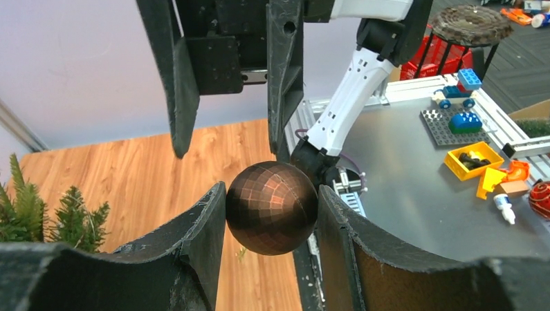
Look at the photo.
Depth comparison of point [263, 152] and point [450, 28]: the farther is point [450, 28].
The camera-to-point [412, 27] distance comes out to 44.9 cm.
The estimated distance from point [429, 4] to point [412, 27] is 4.0 cm.
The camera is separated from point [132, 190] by 72.9 cm.
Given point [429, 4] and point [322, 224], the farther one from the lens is point [429, 4].
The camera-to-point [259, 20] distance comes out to 21.3 cm.
